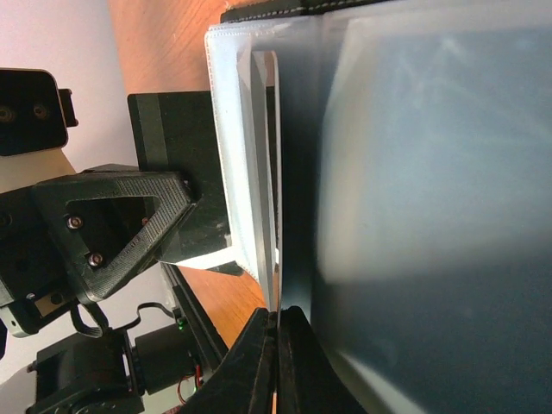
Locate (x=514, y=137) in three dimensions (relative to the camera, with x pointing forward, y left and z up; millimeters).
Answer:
(46, -33, 9)

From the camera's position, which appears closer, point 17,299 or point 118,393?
point 17,299

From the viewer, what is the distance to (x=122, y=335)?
0.365 meters

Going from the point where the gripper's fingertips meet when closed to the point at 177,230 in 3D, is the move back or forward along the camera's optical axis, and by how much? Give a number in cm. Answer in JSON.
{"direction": "forward", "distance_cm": 7.2}

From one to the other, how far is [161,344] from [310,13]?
0.366 m

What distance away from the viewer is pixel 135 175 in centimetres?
15.6

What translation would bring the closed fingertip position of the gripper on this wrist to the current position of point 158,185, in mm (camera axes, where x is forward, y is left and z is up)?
(58, 55, 42)

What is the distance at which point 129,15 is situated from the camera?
12.86 inches

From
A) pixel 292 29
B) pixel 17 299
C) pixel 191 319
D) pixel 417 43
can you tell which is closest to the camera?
pixel 417 43

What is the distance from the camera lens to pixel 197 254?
171mm

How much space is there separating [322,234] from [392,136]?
0.115 feet

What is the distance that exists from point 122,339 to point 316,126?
0.366 metres

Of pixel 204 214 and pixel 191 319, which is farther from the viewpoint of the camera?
pixel 191 319

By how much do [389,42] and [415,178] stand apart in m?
0.024

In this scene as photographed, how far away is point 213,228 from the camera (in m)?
0.163

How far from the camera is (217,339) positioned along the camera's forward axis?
1.011 ft

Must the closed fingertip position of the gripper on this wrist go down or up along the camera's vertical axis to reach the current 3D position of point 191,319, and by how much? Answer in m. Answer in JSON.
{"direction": "down", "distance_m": 0.095}

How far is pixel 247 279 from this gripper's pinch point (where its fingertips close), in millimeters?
81

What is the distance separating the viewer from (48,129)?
18.5cm

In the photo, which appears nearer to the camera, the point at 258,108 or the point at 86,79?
the point at 258,108

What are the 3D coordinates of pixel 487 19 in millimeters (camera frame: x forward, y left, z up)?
(46, -29, 26)

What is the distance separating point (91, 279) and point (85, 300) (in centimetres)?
1.5

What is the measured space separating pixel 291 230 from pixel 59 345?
348mm

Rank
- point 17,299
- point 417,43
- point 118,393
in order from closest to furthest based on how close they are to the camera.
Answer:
point 417,43 < point 17,299 < point 118,393

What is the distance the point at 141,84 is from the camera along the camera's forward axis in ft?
1.173

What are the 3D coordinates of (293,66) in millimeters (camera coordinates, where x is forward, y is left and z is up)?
(79, -4, 32)

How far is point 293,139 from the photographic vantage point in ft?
0.286
